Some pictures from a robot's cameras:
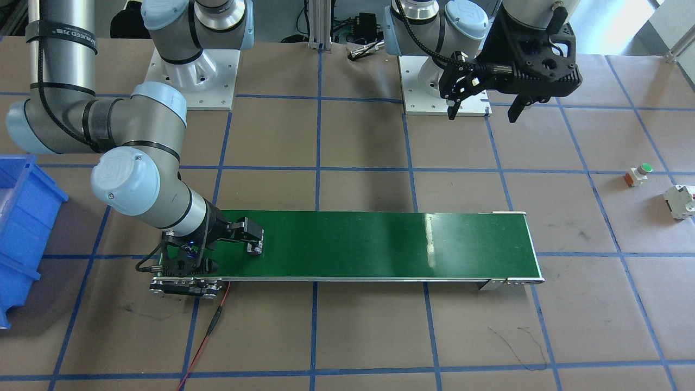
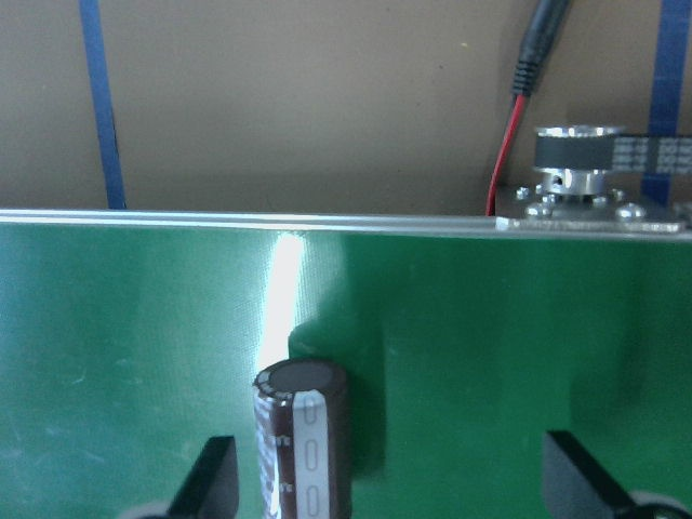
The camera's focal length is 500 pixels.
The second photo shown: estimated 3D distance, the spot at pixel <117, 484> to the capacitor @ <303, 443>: 104 mm
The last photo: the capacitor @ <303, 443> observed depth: 150 mm
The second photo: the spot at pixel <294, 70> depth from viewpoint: 214 mm
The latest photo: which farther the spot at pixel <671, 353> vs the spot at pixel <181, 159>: the spot at pixel <181, 159>
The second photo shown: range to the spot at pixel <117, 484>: 203 mm
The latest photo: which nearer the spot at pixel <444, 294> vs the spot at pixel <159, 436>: the spot at pixel <444, 294>
